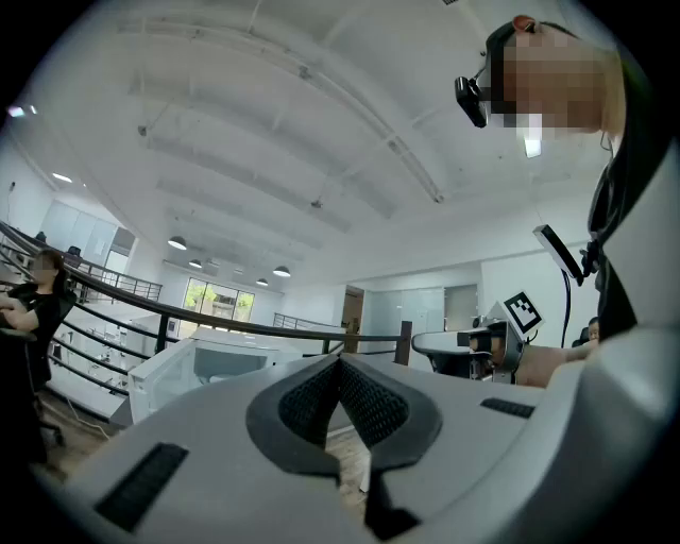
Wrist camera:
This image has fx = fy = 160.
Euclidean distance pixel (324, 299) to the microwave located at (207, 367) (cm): 489
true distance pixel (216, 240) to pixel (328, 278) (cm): 491
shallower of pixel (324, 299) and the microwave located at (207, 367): microwave located at (207, 367)
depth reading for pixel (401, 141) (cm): 184
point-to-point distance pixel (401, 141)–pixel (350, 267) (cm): 313
